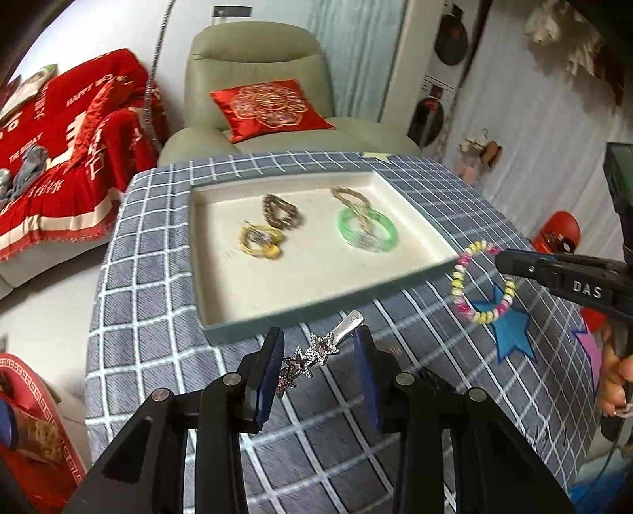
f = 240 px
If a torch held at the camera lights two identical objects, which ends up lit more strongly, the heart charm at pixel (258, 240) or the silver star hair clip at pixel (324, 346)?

the silver star hair clip

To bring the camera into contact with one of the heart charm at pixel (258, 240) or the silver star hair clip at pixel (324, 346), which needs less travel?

the silver star hair clip

